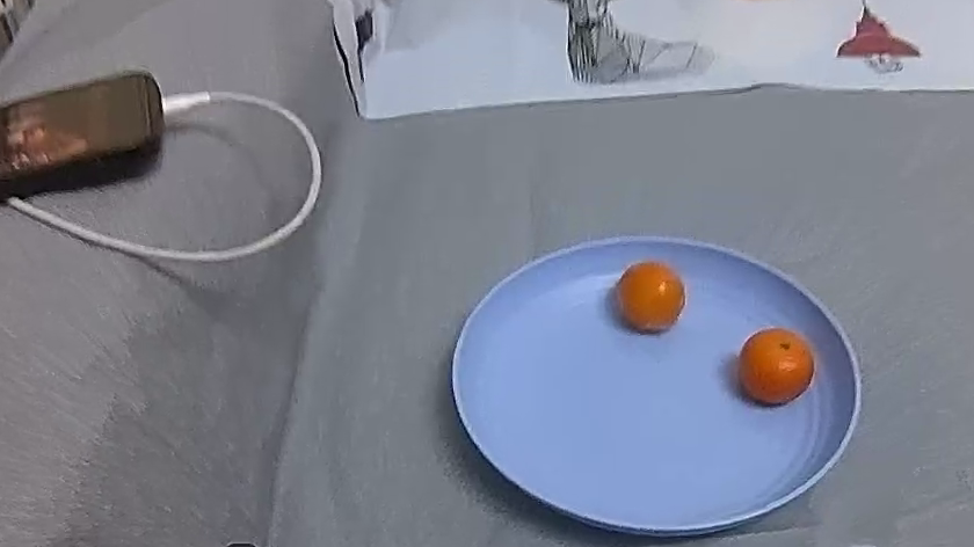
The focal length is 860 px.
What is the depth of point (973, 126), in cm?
62.9
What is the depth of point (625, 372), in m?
0.447
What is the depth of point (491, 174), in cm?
59.7
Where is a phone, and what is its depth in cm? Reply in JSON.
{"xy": [85, 135], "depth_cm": 32.5}
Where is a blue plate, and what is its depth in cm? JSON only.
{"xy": [619, 428], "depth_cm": 42.0}
